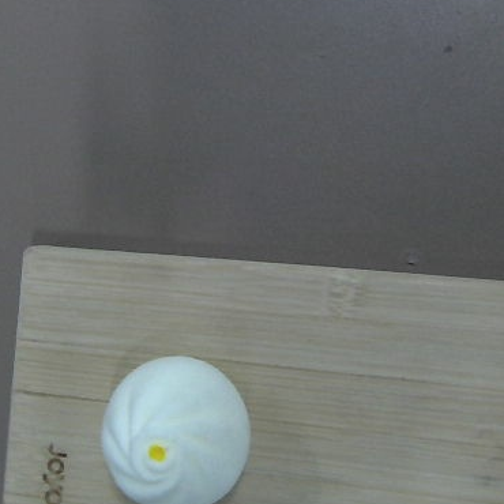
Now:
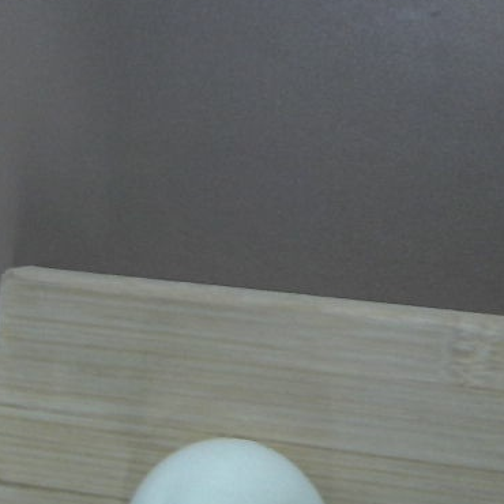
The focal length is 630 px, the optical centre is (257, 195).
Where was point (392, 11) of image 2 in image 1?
[294, 56]
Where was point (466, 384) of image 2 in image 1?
[339, 317]
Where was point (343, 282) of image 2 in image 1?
[262, 250]
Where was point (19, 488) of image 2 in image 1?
[40, 395]
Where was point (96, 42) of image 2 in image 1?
[85, 84]
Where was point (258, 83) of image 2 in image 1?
[200, 110]
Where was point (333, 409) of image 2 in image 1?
[249, 336]
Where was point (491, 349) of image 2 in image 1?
[356, 292]
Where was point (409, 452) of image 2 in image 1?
[301, 364]
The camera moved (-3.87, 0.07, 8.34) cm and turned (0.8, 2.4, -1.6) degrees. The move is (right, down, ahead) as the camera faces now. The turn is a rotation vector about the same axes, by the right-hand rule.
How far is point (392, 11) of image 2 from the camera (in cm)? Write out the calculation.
Match in image 1: (294, 56)
Lens distortion: small
Corrected for the turn = (294, 56) rotated by (-0.8, -2.4, 1.6) degrees = (271, 66)
Disparity in x = 271 − 392 = -121 px
Pixels from centre = 271 − 257 = 14 px
Depth = (focal length × move right − pixels from centre × move ahead) ÷ disparity = (630 × (-3.87) − 14 × 8.34) ÷ (-121) = (-2438.1 − 116.76) ÷ (-121) = -2554.86 ÷ (-121) = 21.1 cm
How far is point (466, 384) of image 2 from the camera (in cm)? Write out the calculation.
Match in image 1: (339, 317)
Lens distortion: small
Corrected for the turn = (339, 317) rotated by (-0.8, -2.4, 1.6) degrees = (309, 327)
Disparity in x = 309 − 466 = -157 px
Pixels from centre = 309 − 257 = 52 px
Depth = (focal length × move right − pixels from centre × move ahead) ÷ disparity = (630 × (-3.87) − 52 × 8.34) ÷ (-157) = (-2438.1 − 433.68) ÷ (-157) = -2871.78 ÷ (-157) = 18.3 cm
